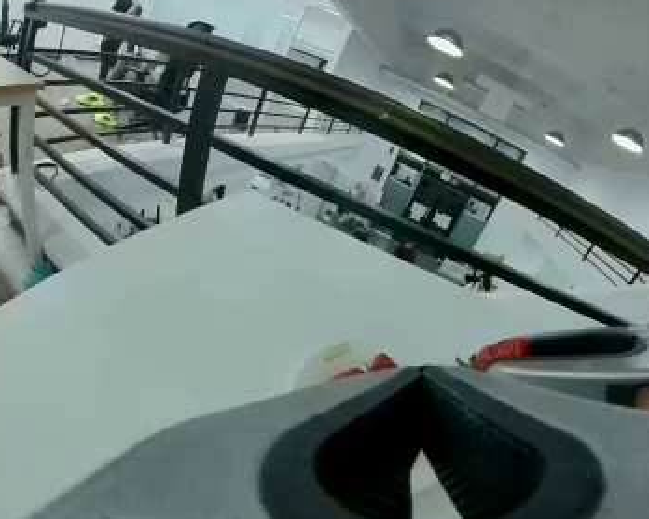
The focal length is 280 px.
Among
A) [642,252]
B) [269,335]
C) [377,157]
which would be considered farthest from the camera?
[377,157]

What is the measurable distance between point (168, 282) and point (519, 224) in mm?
8981

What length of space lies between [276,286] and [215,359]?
0.124m

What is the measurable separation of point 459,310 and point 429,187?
815.3cm

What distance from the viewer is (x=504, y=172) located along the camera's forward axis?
1.497ft

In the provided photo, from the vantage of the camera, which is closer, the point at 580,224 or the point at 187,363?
the point at 187,363

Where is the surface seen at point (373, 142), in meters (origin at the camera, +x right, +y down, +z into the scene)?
(1.291, -3.359, 7.632)

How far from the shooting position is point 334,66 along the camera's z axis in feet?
15.046

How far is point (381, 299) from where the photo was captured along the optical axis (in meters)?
0.401

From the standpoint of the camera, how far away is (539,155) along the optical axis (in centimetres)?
604.3

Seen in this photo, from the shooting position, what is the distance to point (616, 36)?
1.671 m

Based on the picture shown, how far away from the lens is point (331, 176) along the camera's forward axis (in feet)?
27.392

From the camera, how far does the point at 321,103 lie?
54.4 cm

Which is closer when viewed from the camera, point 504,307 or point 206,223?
point 206,223

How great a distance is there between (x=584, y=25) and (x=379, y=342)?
491.5cm

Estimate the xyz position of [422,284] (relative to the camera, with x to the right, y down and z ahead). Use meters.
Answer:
(0.166, 0.046, 0.466)

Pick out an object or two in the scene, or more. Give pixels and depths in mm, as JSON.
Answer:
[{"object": "plate", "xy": [321, 364], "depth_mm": 257}]

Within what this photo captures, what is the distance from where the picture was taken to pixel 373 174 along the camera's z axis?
316.74 inches
